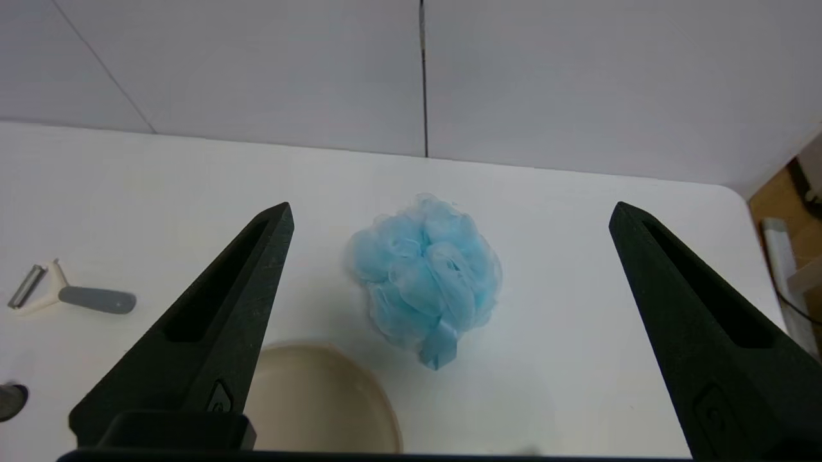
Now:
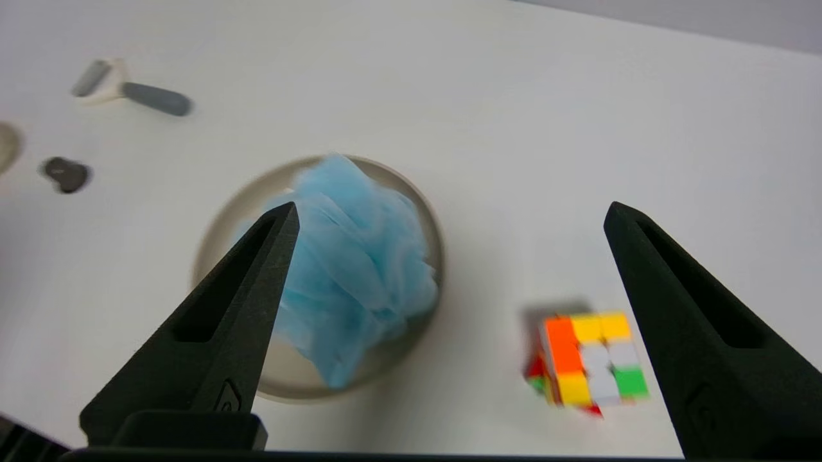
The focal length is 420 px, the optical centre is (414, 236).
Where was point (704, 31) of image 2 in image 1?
[587, 162]
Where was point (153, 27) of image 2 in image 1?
[89, 220]
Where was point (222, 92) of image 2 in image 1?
[164, 279]
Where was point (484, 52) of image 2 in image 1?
[407, 203]
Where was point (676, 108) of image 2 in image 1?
[579, 233]
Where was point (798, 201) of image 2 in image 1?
hidden
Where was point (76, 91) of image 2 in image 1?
[14, 301]
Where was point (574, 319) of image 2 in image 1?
out of view
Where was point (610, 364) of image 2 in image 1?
out of view
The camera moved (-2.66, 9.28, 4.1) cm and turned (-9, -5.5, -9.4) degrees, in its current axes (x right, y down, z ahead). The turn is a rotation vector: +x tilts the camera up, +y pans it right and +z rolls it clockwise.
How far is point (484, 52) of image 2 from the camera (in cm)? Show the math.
In image 1: (407, 203)
Lens distortion: small
Corrected for the turn = (407, 203) rotated by (9, 5.5, 9.4) degrees = (459, 138)
Parallax in y = 138 − 52 = 86 px
Pixels from centre = 138 − 236 = -98 px
Depth = (focal length × move down − pixels from centre × move ahead) / parallax = (420 × 9.28 − (-98) × 4.1) / 86 = (3897.6 − (-401.8)) / 86 = 4299.4 / 86 = 50.0 cm
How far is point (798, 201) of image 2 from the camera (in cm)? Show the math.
In image 1: hidden, so can't triangulate
Depth ≈ 39.1 cm
